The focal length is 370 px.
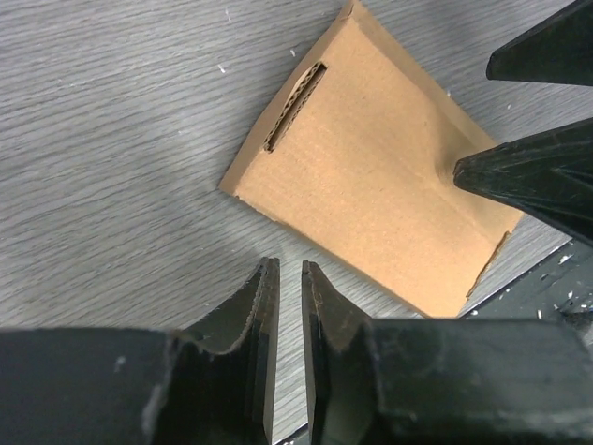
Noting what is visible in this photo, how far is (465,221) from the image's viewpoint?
172 millimetres

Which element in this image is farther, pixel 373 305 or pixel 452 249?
pixel 373 305

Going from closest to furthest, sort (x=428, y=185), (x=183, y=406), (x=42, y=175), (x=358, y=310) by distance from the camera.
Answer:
(x=183, y=406), (x=358, y=310), (x=42, y=175), (x=428, y=185)

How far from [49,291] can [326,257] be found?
4.65 inches

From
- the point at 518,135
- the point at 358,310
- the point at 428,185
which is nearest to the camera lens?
the point at 358,310

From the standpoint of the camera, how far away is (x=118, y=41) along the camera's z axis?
140 mm

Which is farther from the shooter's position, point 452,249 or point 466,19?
point 466,19

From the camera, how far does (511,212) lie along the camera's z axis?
0.596 ft

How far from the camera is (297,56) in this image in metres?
0.169

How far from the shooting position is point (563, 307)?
10.30 inches

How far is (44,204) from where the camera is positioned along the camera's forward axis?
0.445 ft

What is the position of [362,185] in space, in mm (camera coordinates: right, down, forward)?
(27, -15, 150)

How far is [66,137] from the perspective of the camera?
137 mm

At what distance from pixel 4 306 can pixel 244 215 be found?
0.313 feet

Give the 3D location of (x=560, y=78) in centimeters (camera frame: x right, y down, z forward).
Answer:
(13.1, -7.1, 18.0)

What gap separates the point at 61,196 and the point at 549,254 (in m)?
0.291

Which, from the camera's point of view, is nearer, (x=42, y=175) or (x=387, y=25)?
(x=42, y=175)

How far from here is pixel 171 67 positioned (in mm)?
149

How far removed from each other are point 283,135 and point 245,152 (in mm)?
19

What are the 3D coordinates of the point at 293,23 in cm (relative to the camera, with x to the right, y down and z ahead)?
(-0.1, -9.0, 16.7)

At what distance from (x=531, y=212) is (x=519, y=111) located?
11.8 cm

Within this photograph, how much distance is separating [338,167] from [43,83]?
113mm

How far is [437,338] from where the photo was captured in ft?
0.111
